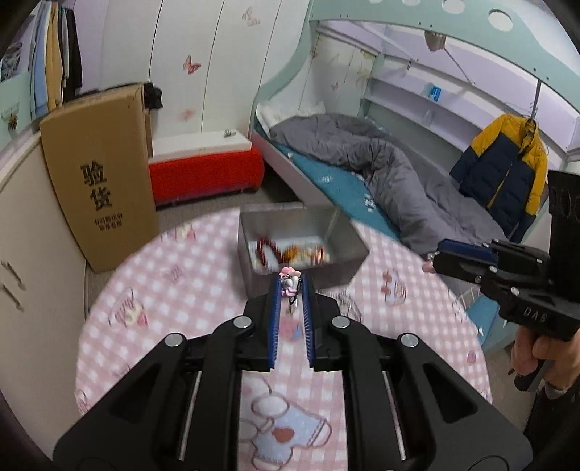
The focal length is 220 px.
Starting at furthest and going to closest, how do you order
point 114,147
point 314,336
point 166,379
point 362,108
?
point 362,108 > point 114,147 > point 314,336 > point 166,379

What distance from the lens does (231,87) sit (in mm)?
1316

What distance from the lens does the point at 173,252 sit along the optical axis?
0.276 meters

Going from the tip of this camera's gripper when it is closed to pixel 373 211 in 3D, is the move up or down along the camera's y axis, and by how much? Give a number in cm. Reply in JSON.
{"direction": "up", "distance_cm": 9.2}

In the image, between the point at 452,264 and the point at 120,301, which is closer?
the point at 452,264

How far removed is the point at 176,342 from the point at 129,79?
155.6 cm

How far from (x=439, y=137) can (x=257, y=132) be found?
4.774 feet

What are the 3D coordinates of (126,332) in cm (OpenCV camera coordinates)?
(-18.4, 12.1, 17.5)

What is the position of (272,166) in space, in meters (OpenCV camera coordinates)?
(-0.126, -0.376, 1.442)

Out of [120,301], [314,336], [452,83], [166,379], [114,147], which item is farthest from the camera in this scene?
[452,83]

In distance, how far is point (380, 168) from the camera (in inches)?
43.75

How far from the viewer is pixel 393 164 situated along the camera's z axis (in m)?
1.010

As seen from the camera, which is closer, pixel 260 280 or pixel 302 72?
pixel 260 280

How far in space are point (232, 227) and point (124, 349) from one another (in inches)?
9.30

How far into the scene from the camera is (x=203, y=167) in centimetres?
124.5

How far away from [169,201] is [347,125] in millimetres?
1342

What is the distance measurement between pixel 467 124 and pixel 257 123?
5.356ft

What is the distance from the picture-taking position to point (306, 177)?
1162 mm

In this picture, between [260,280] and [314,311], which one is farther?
[260,280]

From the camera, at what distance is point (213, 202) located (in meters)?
1.463

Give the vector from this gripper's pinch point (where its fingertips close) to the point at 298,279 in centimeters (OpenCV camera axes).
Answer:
(0.4, -0.1, 0.1)

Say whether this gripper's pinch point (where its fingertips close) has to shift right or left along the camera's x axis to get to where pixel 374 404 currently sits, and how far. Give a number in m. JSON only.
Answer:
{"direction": "right", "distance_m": 0.022}

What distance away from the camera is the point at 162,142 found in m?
1.207

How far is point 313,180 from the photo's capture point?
44.26 inches

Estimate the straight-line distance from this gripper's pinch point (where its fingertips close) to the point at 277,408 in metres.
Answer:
0.150

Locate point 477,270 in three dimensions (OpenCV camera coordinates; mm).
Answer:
(130, 33, 114)

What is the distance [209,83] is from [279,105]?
0.572m
